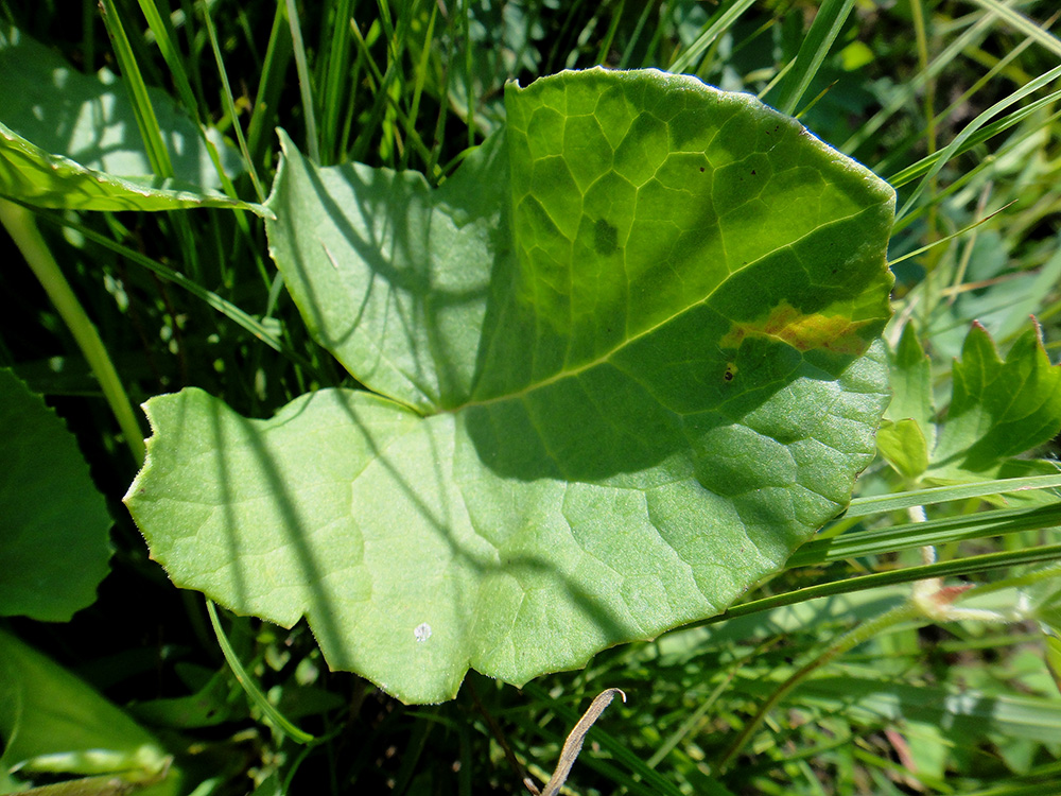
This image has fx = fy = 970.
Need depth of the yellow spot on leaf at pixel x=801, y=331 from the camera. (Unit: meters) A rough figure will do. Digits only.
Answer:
0.13
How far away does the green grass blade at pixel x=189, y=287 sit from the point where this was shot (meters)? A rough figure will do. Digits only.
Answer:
0.16
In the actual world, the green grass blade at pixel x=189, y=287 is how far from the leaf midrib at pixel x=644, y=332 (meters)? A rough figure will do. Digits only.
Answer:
0.07
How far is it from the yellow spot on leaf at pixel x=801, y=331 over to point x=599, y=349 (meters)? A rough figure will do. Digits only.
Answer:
0.03
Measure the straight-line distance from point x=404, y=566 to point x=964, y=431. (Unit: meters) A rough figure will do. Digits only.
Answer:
0.09
